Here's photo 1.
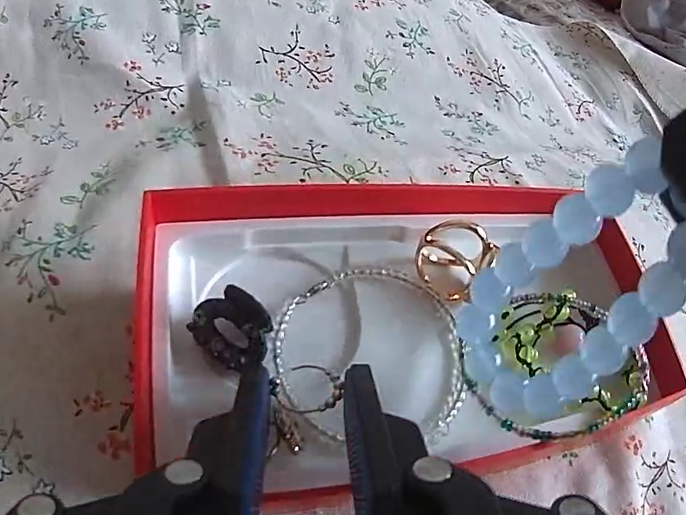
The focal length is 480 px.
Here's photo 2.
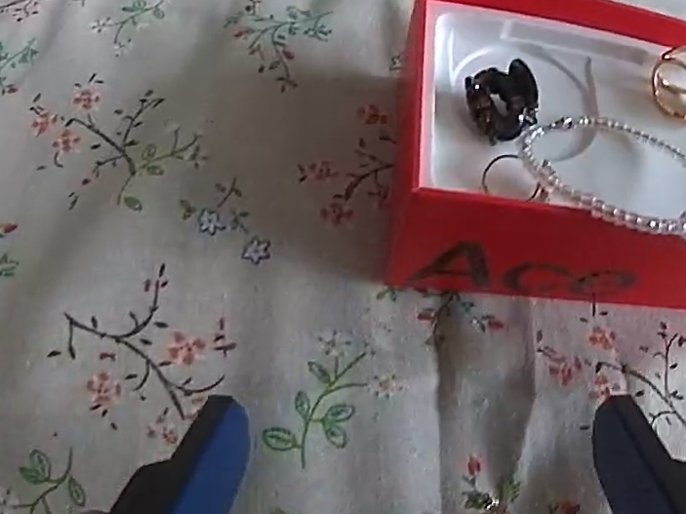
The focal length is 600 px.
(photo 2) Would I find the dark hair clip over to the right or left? right
